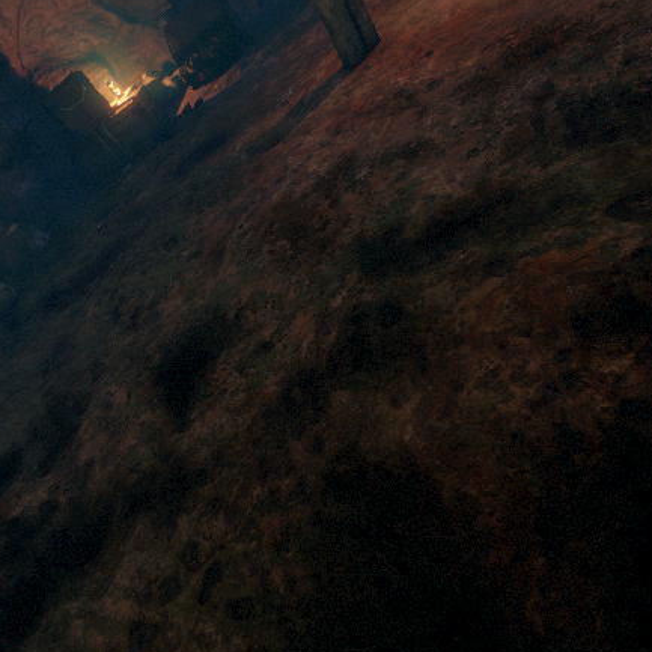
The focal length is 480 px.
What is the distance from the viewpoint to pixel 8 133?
37.2 ft

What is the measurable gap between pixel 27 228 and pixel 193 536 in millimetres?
9661

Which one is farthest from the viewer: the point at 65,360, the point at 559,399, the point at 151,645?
the point at 65,360

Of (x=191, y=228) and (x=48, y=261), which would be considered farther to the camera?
(x=48, y=261)

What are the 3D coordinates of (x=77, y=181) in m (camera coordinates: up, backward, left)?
(3.52, -12.19, 6.18)

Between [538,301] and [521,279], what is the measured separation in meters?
0.20

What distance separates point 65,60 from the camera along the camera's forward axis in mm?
12745

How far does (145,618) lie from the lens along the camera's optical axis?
2620 mm

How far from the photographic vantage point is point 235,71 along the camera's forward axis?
10.5 metres

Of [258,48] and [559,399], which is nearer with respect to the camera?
[559,399]

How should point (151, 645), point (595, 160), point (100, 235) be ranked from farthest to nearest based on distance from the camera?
1. point (100, 235)
2. point (595, 160)
3. point (151, 645)

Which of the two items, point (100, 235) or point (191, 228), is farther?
point (100, 235)

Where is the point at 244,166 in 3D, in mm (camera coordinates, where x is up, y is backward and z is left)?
(2006, -6374, 1050)

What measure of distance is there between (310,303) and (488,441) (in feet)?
6.46

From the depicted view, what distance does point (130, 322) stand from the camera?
17.5ft

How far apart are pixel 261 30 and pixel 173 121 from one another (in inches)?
111

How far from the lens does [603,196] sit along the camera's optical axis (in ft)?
9.71

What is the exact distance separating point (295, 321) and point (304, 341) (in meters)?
0.27

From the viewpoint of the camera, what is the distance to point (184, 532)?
9.62ft

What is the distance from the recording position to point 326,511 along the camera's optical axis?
2526mm

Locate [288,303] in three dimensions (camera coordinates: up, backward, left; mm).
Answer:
(165, -3994, 314)

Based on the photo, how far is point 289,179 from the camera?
5.39 metres

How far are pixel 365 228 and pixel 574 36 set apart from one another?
7.54 feet
